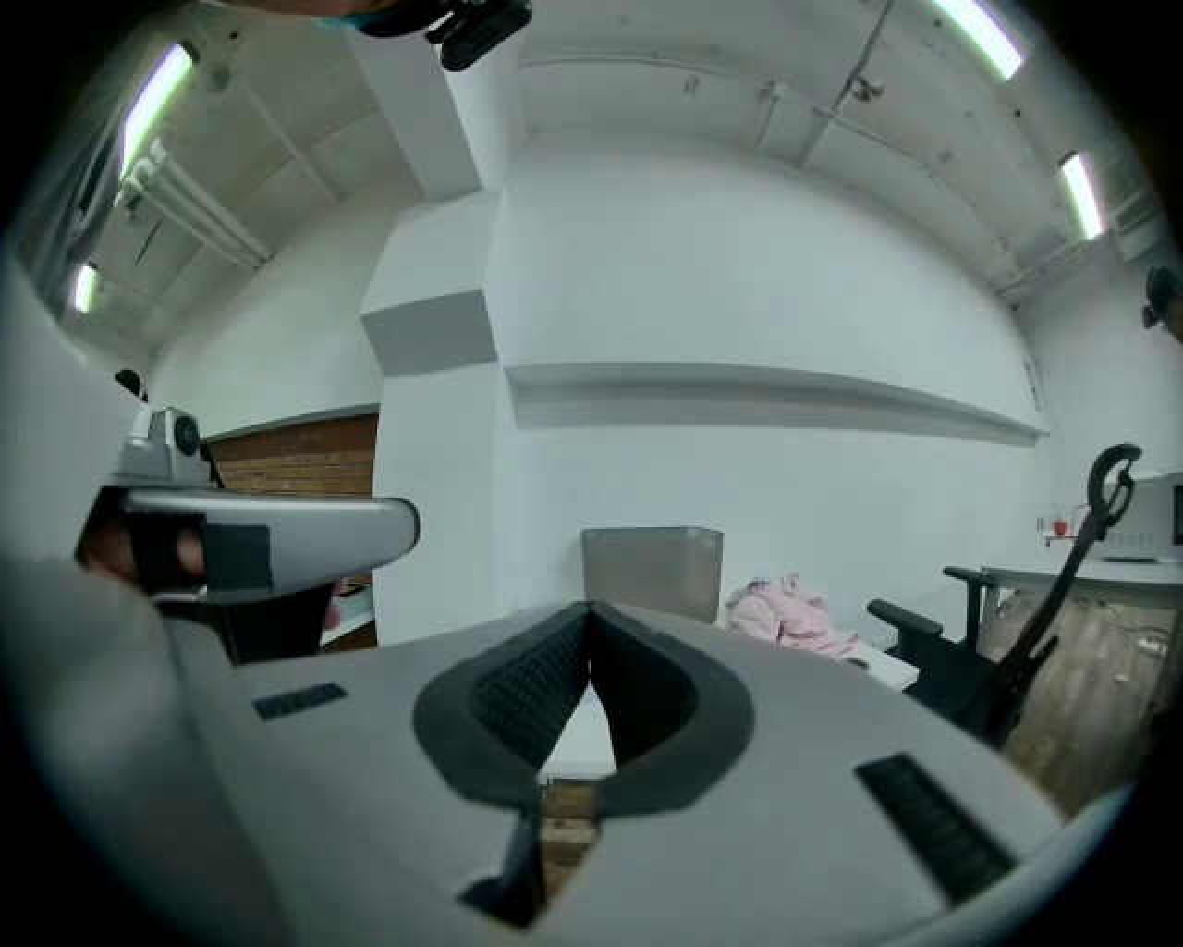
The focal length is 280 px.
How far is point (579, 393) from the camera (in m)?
0.915
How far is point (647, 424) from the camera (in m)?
0.900
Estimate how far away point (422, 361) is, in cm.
72.8
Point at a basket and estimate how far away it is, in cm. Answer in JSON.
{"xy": [649, 572], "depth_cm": 63.1}
